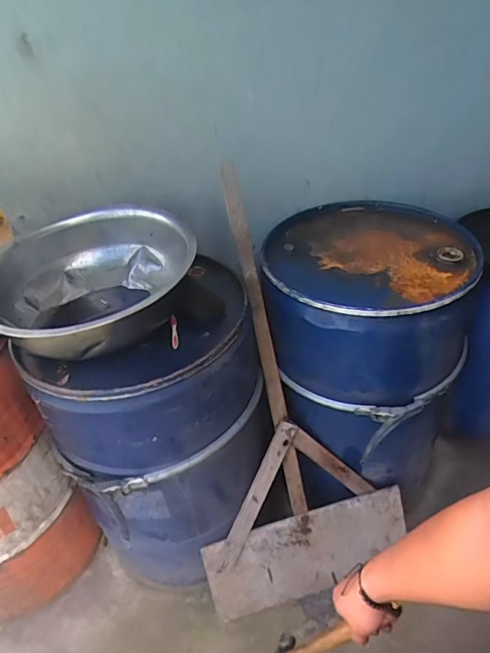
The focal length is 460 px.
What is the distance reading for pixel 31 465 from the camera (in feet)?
3.891

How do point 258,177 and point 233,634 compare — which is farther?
point 258,177

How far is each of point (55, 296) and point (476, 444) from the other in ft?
4.847

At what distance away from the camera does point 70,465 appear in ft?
3.573

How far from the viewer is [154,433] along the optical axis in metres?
0.948

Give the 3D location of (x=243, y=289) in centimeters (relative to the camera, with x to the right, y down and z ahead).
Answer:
(-0.5, -9.4, 115.2)

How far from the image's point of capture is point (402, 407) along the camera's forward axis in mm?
1127

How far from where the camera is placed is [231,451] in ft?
3.768

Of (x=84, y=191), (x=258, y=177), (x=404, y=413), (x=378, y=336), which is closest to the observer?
(x=378, y=336)

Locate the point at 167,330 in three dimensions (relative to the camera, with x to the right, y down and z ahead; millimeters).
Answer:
(-177, 9, 1040)

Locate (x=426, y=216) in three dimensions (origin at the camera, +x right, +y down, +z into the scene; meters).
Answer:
(0.496, -0.299, 1.242)

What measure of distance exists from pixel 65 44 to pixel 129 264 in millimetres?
518

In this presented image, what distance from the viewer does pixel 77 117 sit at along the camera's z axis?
3.952ft

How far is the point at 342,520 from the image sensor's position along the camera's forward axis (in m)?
1.338

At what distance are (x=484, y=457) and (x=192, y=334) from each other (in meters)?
1.121

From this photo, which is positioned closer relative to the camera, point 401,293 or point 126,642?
point 401,293

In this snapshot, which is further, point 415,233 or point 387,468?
point 387,468

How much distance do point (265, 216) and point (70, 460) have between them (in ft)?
3.544

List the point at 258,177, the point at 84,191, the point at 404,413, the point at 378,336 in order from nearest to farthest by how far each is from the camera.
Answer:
the point at 378,336 < the point at 404,413 < the point at 84,191 < the point at 258,177

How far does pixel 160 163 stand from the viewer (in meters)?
1.367

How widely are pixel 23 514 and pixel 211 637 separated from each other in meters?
0.628

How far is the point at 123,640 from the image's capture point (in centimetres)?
129.5

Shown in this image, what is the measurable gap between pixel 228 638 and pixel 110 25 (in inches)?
62.29
